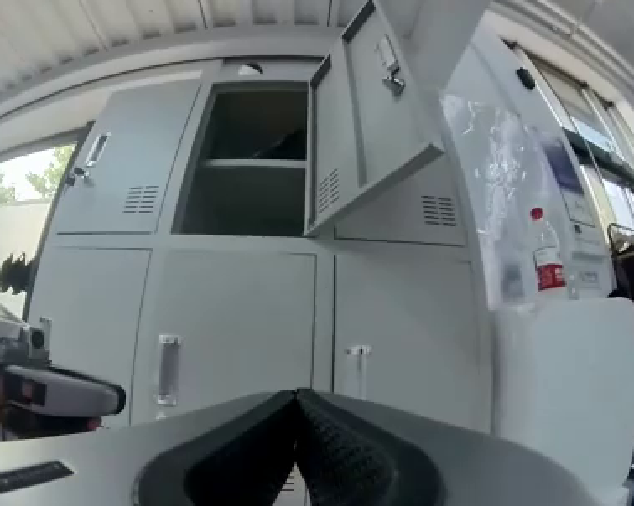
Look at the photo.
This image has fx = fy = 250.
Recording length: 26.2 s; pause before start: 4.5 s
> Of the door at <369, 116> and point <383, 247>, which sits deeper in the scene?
Point <383, 247>, by depth.
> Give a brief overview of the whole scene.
A bank of grey metal lockers fills most of the view, with one upper compartment standing open and showing a shelf inside. A clear plastic bottle stands on a white surface to the right, near some windows. The dark tips of a gripper point in from the bottom edge.
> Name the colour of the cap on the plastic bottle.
red
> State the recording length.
26.2 s
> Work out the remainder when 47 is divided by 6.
5
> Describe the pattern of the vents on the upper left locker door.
rows of short horizontal slots
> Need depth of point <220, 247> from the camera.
0.412 metres from the camera.
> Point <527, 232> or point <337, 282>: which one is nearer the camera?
Should be point <337, 282>.
